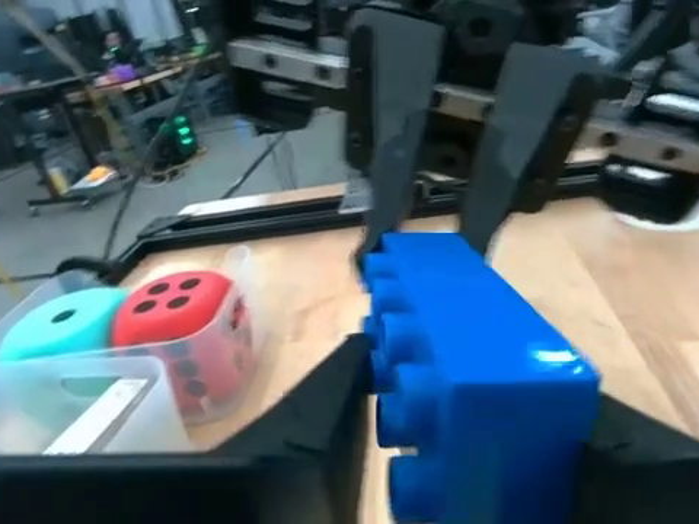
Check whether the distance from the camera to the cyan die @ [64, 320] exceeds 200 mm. Yes.
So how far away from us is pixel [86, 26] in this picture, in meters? 3.907 m.
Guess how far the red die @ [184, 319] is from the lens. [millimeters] 337 mm.
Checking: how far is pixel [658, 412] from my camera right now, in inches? 11.2 in.
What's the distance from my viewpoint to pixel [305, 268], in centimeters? 55.0 cm.
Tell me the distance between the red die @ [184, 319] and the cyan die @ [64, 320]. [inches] 4.1 in.
